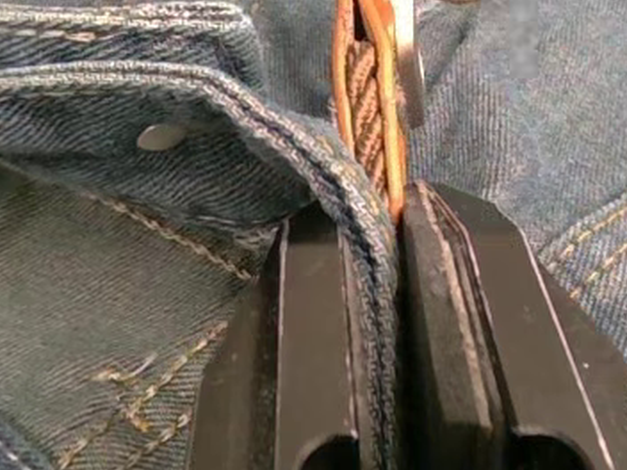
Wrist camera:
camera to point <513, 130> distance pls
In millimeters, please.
The depth is 135 mm.
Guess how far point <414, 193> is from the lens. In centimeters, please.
Roughly 8.2 cm.
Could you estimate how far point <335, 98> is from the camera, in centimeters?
Close to 9.1 cm.
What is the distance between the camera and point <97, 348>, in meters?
Looks like 0.114 m.
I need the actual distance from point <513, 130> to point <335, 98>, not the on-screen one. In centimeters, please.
~5.7 cm
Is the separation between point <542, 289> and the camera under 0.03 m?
no
